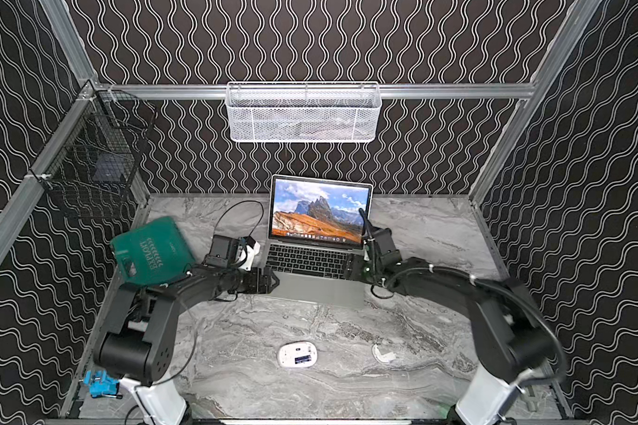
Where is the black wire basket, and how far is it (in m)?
(97, 155), 0.998 m
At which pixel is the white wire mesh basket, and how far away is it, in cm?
(256, 112), 104.8 cm
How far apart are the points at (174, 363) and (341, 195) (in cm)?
64.3
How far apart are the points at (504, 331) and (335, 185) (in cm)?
63.5
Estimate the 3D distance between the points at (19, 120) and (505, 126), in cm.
124.6
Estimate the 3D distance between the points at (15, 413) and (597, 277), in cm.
123.6
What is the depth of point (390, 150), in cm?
113.4
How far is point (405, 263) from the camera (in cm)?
71.8
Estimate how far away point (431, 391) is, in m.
0.828
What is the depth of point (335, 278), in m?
1.010
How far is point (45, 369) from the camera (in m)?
0.779
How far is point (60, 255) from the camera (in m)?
0.829
